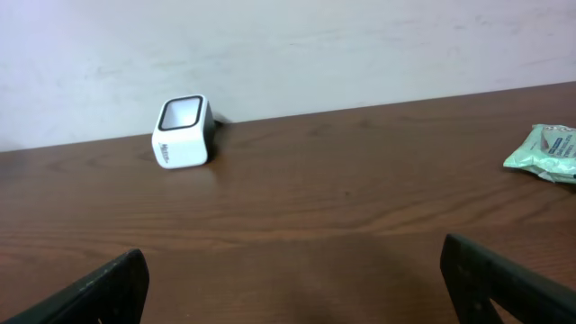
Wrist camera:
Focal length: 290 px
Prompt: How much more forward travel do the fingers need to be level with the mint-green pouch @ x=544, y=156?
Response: 0.240 meters

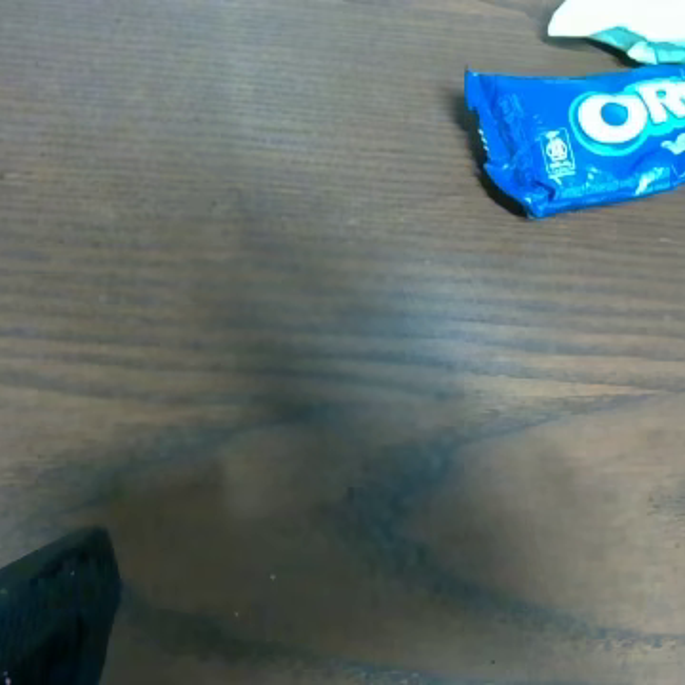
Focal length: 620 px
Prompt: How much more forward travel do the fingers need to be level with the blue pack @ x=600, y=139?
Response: 0.155 meters

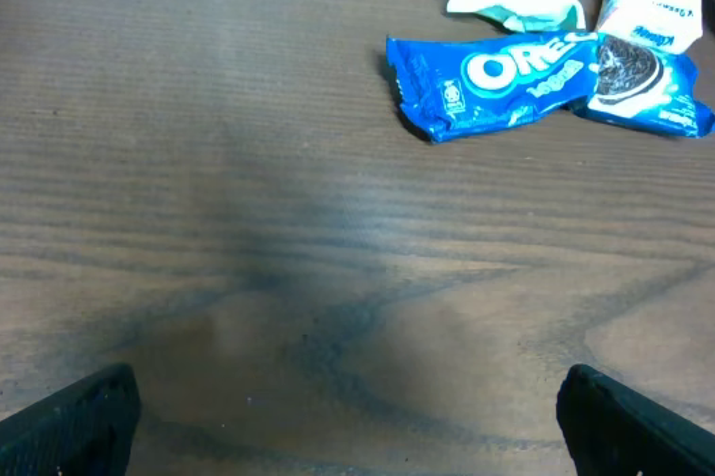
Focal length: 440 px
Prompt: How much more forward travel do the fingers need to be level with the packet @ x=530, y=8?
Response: 0.214 meters

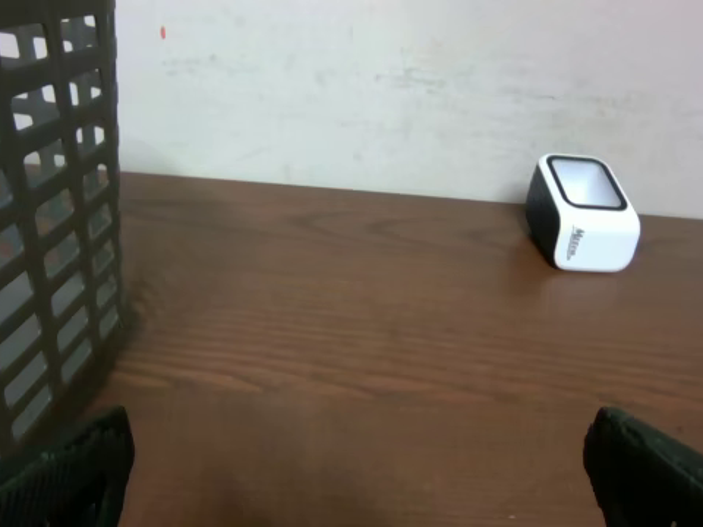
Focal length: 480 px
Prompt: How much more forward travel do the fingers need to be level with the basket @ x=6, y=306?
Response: 0.097 meters

